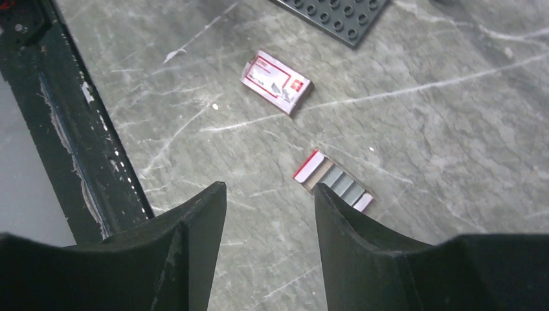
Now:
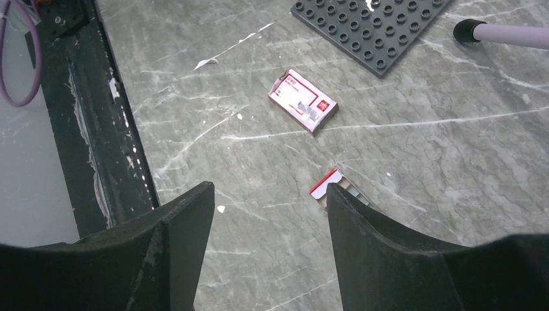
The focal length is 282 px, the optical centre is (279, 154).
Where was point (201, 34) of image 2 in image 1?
[166, 24]
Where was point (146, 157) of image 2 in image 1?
[129, 158]
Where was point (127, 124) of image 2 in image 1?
[105, 128]
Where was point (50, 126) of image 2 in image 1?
[31, 139]
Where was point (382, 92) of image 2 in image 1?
[358, 63]
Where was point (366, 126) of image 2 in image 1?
[343, 101]
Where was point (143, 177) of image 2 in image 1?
[129, 180]
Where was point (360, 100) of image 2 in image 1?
[335, 75]
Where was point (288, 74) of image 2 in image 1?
[258, 57]
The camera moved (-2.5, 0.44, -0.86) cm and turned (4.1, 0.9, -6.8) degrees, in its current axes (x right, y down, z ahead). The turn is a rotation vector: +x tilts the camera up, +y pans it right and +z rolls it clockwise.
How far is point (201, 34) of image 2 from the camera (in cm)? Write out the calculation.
Same point in image 1: (166, 24)
Lens distortion: small
With the camera's turn undone = (166, 24) rotated by (-4.1, -0.9, 6.8) degrees = (179, 35)
Disparity in x = 179 − 201 = -22 px
Pixels from centre = 179 − 279 = -100 px
Depth = (focal length × move right − pixels from centre × move ahead) / disparity = (282 × (-2.5) − (-100) × (-0.86)) / (-22) = (-705 − 86) / (-22) = -791 / (-22) = 36.0 cm
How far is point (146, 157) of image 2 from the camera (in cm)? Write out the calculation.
Same point in image 1: (129, 158)
Lens distortion: small
With the camera's turn undone = (129, 158) rotated by (-4.1, -0.9, 6.8) degrees = (122, 160)
Disparity in x = 122 − 146 = -24 px
Pixels from centre = 122 − 279 = -157 px
Depth = (focal length × move right − pixels from centre × move ahead) / disparity = (282 × (-2.5) − (-157) × (-0.86)) / (-24) = (-705 − 135.02) / (-24) = -840.02 / (-24) = 35.0 cm
